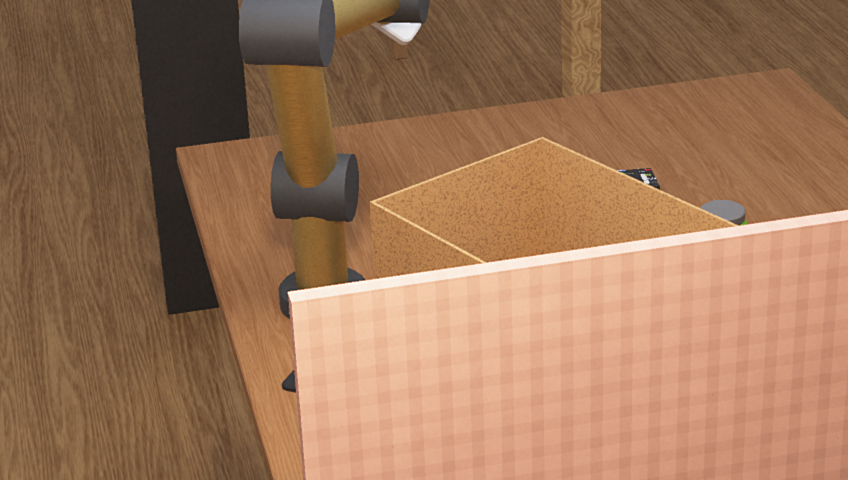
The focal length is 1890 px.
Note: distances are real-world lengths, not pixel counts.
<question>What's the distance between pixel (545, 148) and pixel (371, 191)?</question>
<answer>It's about 0.46 m.</answer>
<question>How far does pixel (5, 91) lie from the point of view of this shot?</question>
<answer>About 5.87 m.</answer>
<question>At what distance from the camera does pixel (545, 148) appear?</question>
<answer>Estimated at 2.62 m.</answer>
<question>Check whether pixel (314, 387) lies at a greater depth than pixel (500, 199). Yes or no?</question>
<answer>No.</answer>
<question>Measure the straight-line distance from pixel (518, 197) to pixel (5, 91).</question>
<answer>Approximately 3.57 m.</answer>
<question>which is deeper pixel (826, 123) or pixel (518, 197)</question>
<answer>Pixel (826, 123) is further.</answer>
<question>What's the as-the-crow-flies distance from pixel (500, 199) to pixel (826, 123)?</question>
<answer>Around 0.81 m, point to point.</answer>
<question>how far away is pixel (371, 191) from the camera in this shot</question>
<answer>The camera is 2.99 m from pixel (371, 191).</answer>
